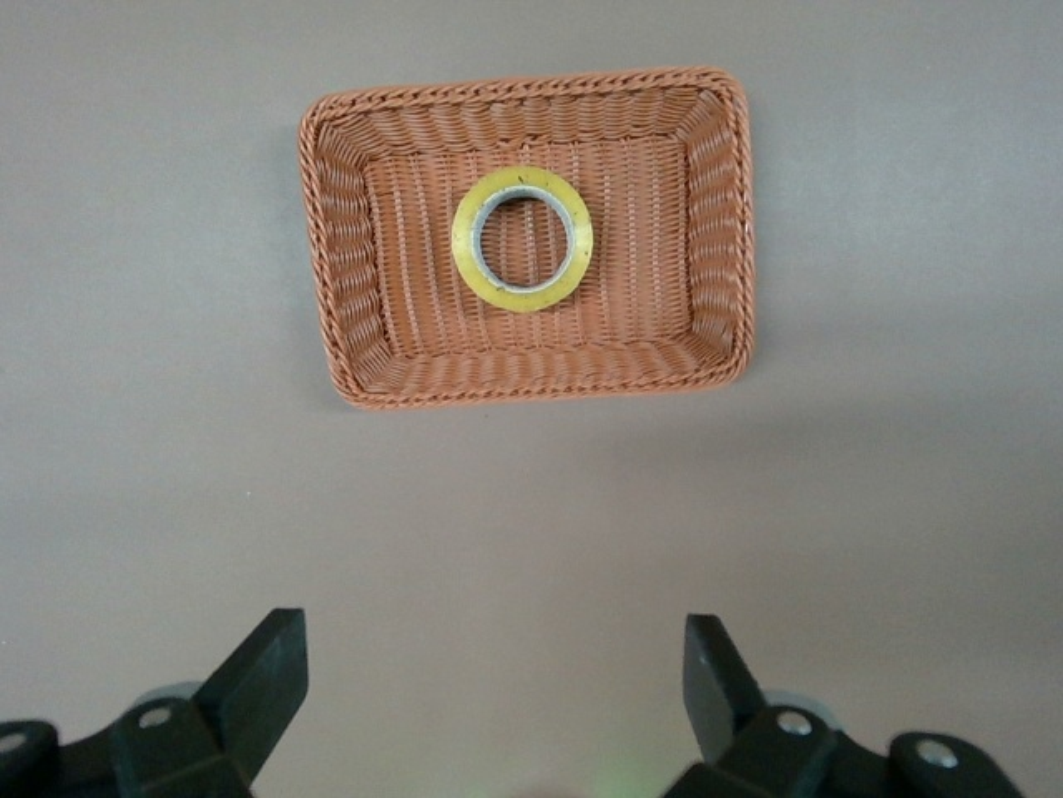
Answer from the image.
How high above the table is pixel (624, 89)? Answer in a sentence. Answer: It's 6.0 centimeters up.
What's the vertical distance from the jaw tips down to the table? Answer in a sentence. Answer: I'd estimate 43.5 centimeters.
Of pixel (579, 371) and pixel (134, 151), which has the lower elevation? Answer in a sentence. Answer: Pixel (134, 151) is lower.
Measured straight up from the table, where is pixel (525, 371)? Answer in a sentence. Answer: Its height is 3.2 centimeters.
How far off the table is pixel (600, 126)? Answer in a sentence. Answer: Its height is 2.0 centimeters.
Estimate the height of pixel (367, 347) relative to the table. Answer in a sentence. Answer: Its height is 2.9 centimeters.
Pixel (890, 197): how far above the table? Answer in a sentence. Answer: Its height is 0.0 centimeters.
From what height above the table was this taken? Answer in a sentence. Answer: The camera is at 58.5 centimeters.
